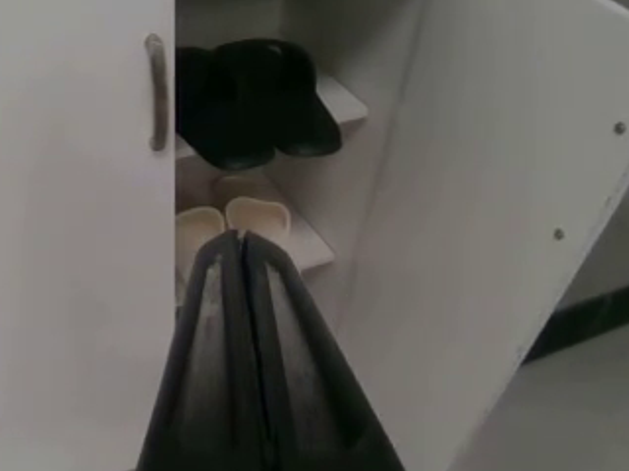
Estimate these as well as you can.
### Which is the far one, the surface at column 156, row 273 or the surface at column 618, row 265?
The surface at column 618, row 265.

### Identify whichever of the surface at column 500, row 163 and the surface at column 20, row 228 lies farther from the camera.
The surface at column 500, row 163.

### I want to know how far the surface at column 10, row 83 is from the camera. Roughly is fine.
39 cm.

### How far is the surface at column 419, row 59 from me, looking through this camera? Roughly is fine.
64 cm.

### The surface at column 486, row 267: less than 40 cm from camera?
No.

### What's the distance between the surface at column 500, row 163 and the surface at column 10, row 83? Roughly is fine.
42 cm.

